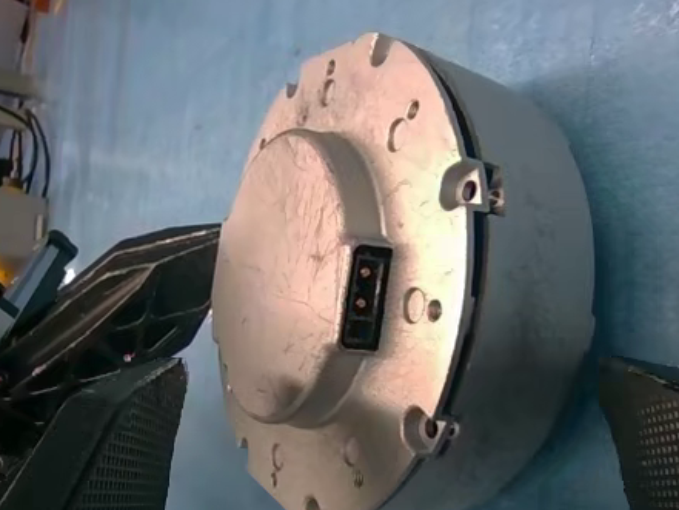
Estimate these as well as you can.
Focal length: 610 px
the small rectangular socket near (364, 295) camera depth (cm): 9.7
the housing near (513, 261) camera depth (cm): 9.1
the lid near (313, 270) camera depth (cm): 10.5
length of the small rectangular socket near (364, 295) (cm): 1.6
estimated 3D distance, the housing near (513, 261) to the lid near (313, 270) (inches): 1.3
